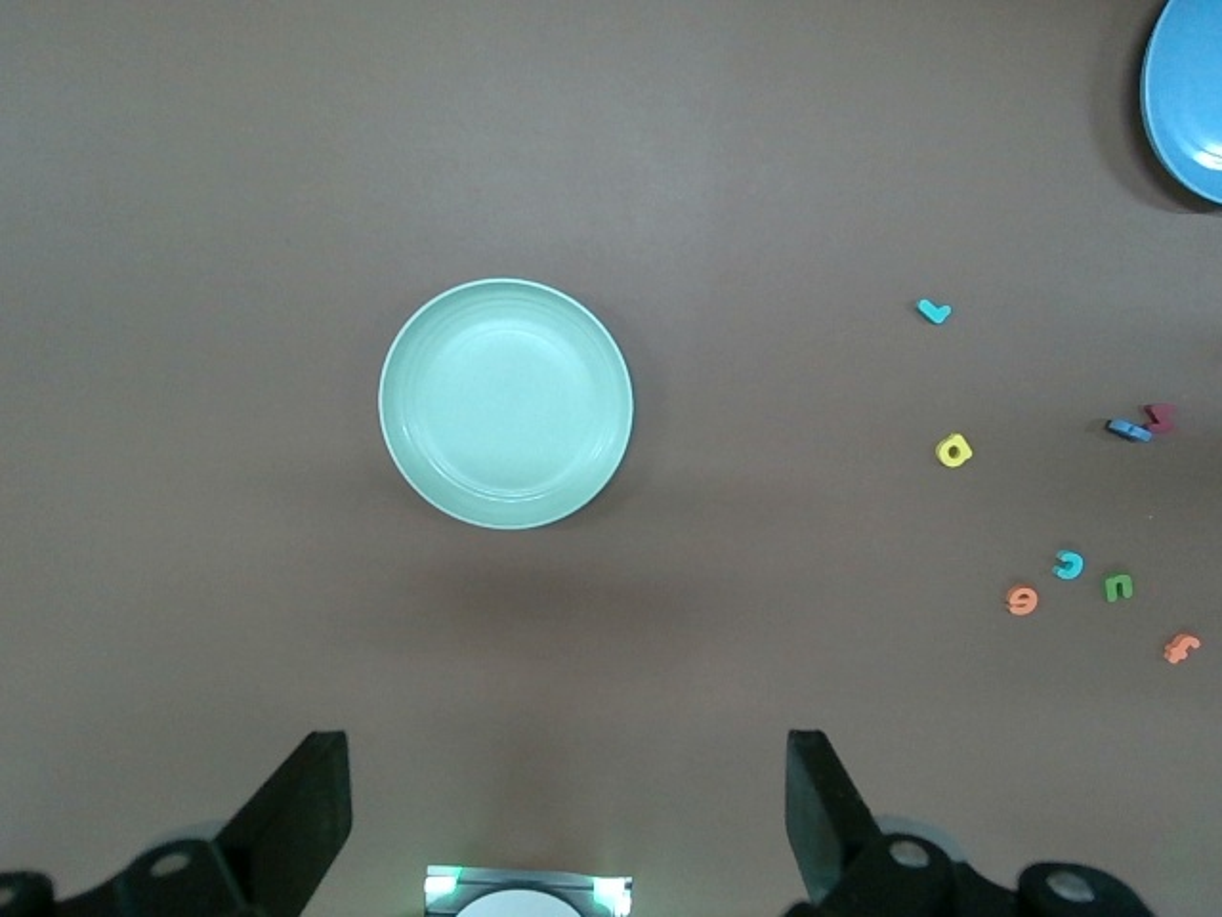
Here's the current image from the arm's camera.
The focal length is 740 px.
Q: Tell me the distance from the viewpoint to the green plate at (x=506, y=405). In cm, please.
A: ~60.1 centimetres
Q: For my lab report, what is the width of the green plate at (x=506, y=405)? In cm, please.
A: ~20.0 centimetres
